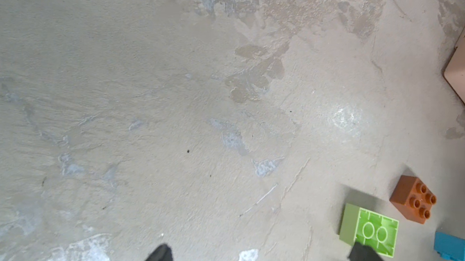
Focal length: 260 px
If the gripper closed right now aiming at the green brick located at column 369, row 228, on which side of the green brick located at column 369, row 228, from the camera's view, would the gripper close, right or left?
left
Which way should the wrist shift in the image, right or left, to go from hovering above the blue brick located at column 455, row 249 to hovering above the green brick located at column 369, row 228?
left
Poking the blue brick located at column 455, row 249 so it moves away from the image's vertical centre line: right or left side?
left
